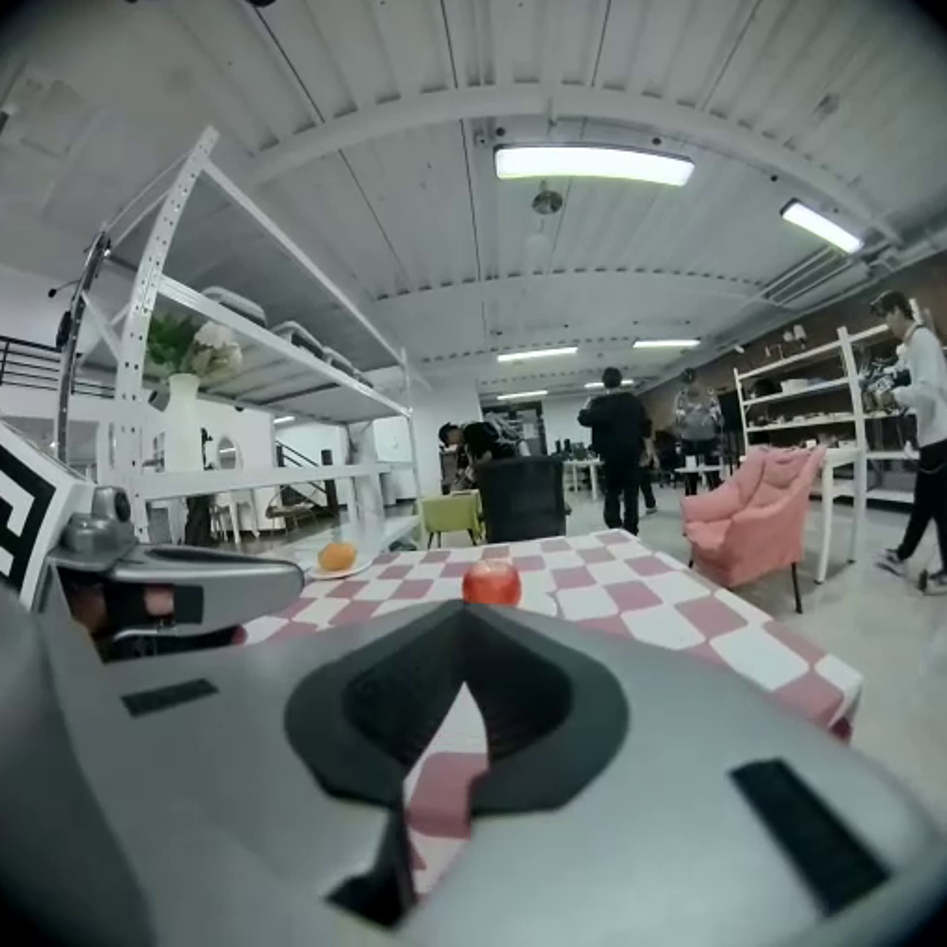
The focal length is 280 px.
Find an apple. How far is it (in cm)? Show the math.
Location: (492, 581)
Edge pixels: (462, 581), (520, 581)
Span in pixels = 520 - 462 = 58 px
True span: about 7.4 cm
Distance = focal length * true span / span in pixels = 280 * 7.4 / 58 = 35.7 cm
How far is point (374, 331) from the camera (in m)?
1.605
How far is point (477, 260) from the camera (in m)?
2.343
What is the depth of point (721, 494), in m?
1.464
